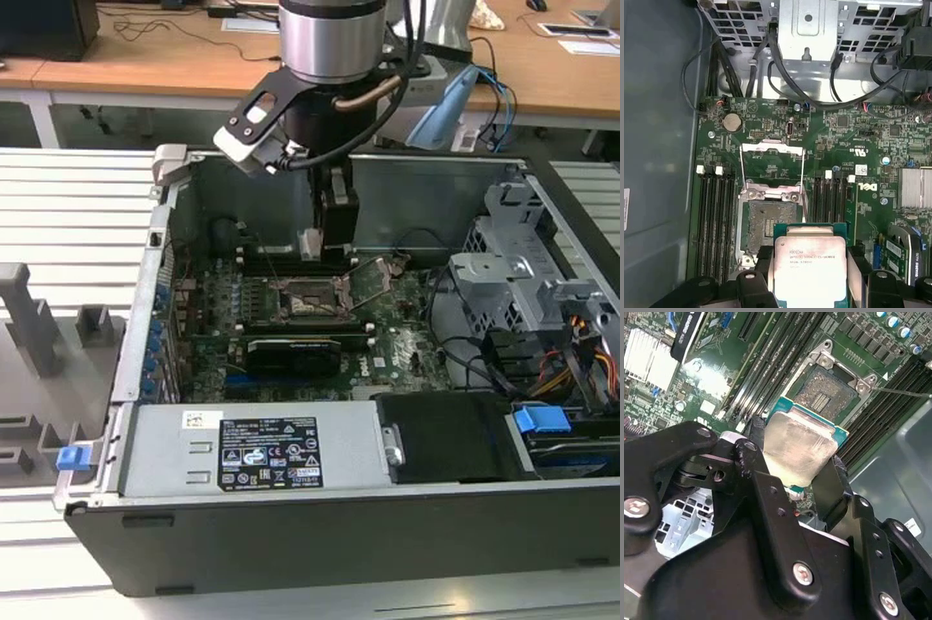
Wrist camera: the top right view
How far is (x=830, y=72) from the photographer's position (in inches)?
11.74

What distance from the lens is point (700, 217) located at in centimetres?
28.2

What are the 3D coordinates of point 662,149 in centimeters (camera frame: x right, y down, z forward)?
(-10.1, -0.4, 22.9)

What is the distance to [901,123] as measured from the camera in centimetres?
27.4

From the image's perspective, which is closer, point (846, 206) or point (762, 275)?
point (762, 275)

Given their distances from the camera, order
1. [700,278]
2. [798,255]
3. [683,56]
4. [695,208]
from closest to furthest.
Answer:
[700,278]
[798,255]
[683,56]
[695,208]

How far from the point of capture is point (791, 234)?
0.15 meters

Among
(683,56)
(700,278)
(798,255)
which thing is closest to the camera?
(700,278)

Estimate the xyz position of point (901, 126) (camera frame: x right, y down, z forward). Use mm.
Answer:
(137, -31, 274)

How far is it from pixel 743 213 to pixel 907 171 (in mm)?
182

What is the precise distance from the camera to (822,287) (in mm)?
149

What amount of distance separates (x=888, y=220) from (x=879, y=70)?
0.571ft

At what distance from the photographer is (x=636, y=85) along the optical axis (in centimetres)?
18.4

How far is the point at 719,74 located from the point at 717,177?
12.6 centimetres

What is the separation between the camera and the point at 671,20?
0.23m

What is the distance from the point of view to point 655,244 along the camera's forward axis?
225mm

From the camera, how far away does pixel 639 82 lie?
0.615ft

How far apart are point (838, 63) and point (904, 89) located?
0.08 metres

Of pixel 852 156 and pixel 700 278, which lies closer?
pixel 700 278

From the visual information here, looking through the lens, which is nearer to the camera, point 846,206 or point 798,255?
point 798,255

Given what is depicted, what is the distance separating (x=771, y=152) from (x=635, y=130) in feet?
0.45

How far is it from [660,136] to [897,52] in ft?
0.74

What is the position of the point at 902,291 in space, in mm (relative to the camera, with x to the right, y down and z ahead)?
(52, 57, 101)
